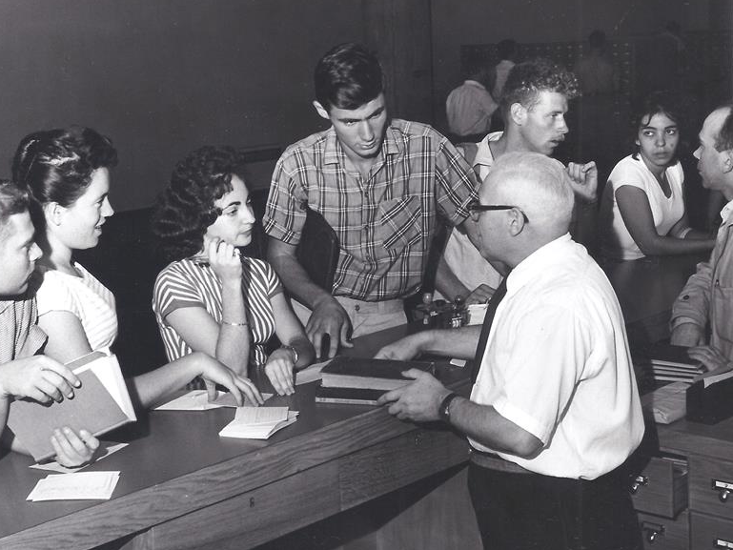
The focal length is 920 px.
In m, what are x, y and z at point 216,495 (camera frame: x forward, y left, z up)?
(2.11, 0.35, -0.51)

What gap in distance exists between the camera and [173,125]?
602 cm

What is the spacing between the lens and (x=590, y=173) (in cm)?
404

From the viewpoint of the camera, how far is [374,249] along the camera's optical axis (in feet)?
12.1

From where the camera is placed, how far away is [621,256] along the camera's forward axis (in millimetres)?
4100

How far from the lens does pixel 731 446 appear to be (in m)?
2.71

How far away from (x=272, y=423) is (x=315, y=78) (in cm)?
151

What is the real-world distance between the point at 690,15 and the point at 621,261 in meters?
1.22

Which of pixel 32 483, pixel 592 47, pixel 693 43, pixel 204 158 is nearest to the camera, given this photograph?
pixel 32 483

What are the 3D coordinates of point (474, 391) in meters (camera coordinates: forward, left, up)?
(2.37, -0.28, -0.30)

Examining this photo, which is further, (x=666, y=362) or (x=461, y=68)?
(x=461, y=68)

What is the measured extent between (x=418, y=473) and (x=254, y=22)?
3979 mm

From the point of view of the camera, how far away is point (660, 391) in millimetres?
2973

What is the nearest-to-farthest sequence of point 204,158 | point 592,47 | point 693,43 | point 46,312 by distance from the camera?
point 46,312 → point 204,158 → point 693,43 → point 592,47

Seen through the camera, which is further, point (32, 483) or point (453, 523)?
point (453, 523)

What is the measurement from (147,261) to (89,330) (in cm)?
206

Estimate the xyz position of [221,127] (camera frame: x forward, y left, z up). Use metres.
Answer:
(6.13, 0.97, 0.99)

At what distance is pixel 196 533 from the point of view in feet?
6.87

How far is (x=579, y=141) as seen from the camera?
164 inches

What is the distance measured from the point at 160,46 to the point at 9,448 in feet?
13.8

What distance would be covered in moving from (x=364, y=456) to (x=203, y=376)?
20.0 inches

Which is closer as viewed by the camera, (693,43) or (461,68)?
(693,43)

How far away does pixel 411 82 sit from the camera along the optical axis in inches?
194
